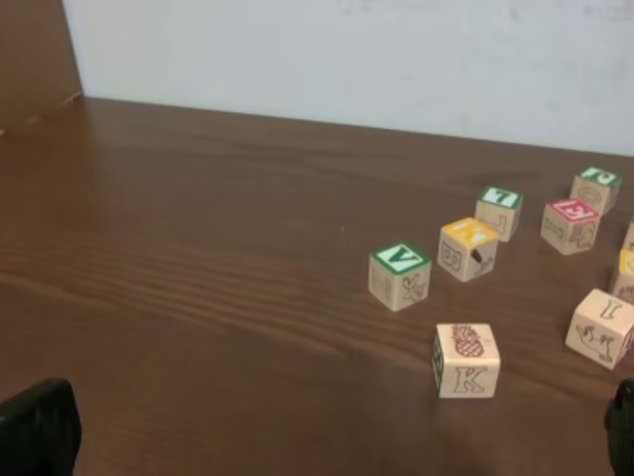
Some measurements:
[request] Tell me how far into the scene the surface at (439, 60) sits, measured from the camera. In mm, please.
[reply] 568
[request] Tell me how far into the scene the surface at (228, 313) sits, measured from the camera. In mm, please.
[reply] 368
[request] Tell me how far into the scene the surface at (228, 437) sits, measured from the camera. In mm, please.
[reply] 289
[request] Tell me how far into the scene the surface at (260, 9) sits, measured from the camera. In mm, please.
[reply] 598
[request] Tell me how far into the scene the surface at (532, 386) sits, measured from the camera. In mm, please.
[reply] 311
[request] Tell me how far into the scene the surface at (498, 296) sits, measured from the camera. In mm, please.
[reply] 376
